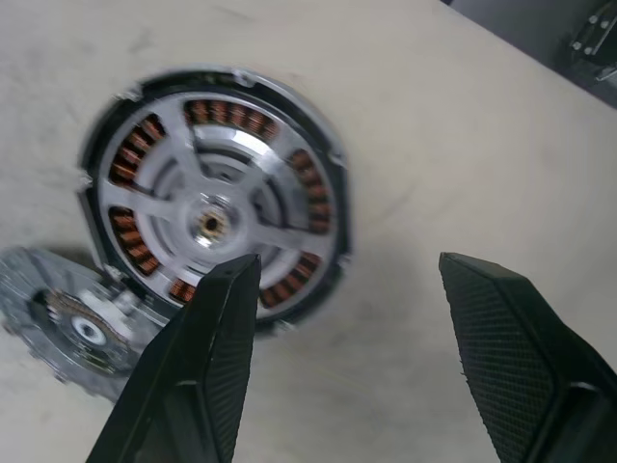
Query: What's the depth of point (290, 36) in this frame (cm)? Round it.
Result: Approximately 12 centimetres.
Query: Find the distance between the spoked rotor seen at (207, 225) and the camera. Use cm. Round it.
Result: The camera is 12 centimetres from the spoked rotor seen at (207, 225).
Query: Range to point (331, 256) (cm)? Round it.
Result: It's about 13 centimetres away.
